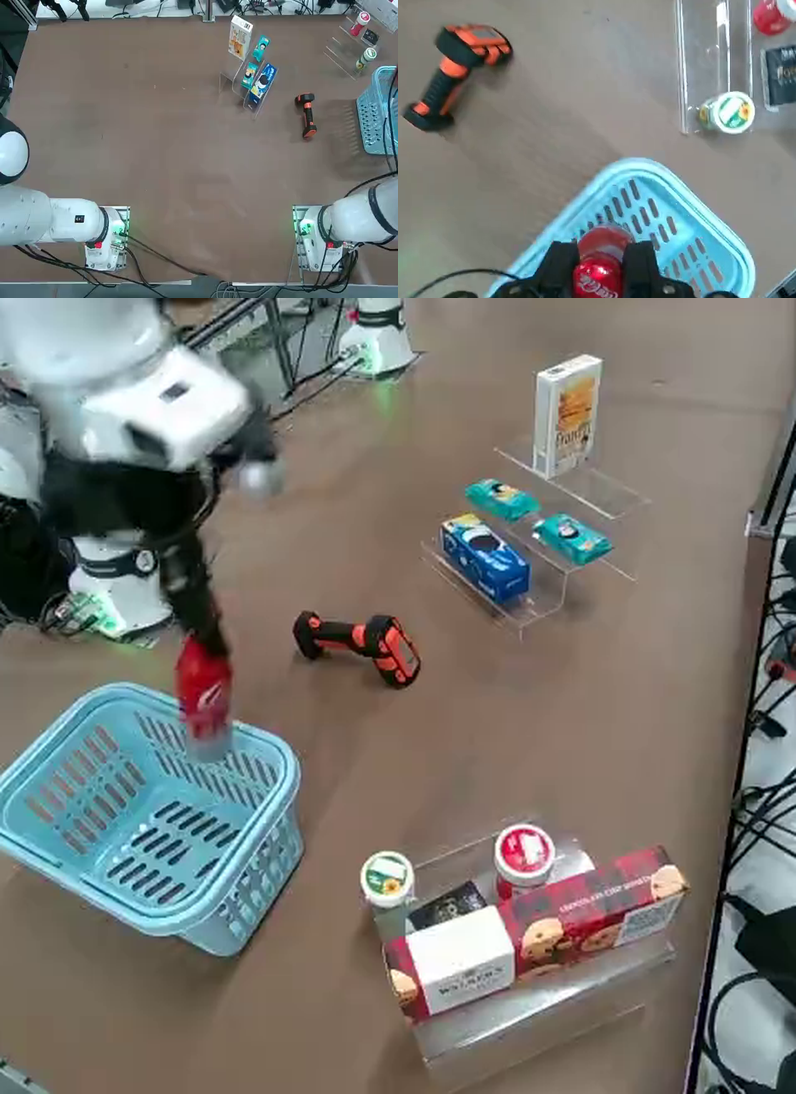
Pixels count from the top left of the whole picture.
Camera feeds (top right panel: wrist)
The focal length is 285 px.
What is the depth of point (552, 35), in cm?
48.0
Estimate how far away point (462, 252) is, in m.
0.549
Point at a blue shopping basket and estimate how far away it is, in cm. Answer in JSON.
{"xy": [677, 224], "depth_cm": 51.7}
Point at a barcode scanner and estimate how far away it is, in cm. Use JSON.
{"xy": [453, 74], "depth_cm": 42.8}
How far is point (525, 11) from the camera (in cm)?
47.5
